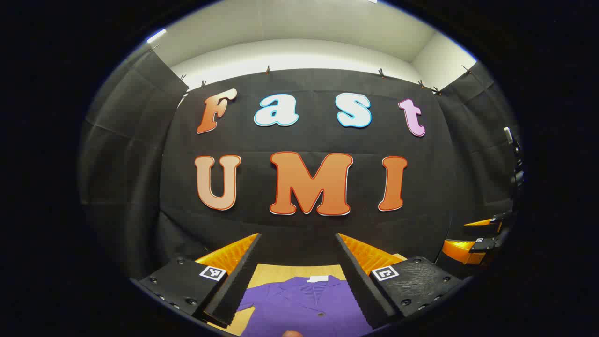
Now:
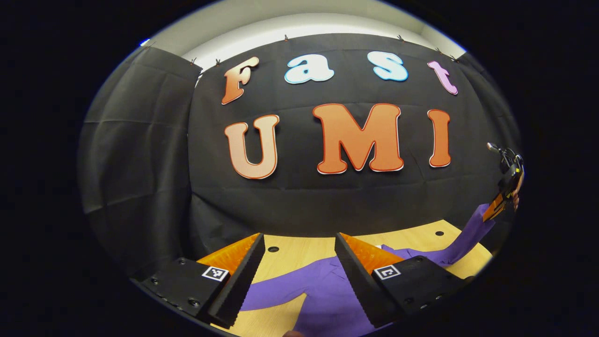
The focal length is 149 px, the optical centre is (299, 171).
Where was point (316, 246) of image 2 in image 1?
[268, 272]
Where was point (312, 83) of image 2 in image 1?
[277, 127]
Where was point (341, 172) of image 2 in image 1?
[291, 214]
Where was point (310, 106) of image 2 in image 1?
[270, 151]
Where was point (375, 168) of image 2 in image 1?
[322, 212]
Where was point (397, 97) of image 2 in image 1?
[353, 145]
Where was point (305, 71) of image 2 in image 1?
[273, 113]
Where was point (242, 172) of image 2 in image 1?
[205, 202]
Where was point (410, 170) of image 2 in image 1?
[357, 213]
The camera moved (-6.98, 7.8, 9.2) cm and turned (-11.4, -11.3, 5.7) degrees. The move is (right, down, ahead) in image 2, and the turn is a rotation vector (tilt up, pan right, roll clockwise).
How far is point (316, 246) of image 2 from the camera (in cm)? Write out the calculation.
In image 1: (268, 272)
Lens distortion: too large to triangulate
Depth ≈ 66.1 cm
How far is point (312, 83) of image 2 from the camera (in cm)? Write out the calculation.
In image 1: (277, 127)
Lens distortion: too large to triangulate
Depth ≈ 58.9 cm
